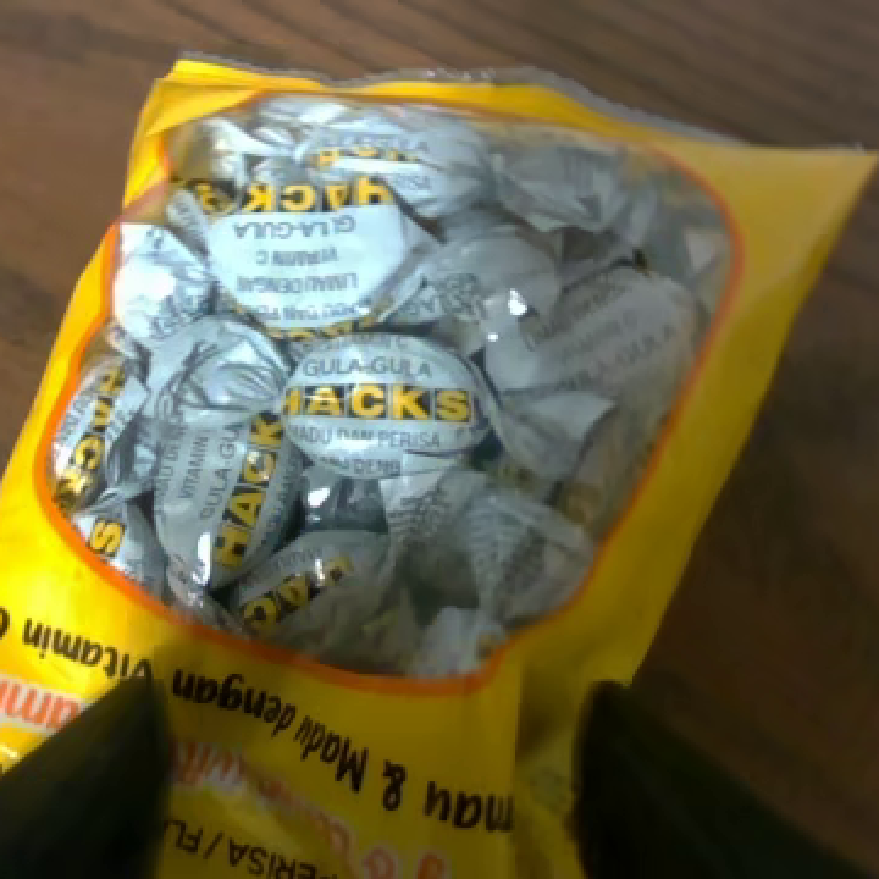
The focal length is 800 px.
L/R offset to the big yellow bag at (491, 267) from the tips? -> 1.6 centimeters right
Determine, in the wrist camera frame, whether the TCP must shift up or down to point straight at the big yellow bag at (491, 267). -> up
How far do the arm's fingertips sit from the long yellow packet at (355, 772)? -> 1.3 centimeters
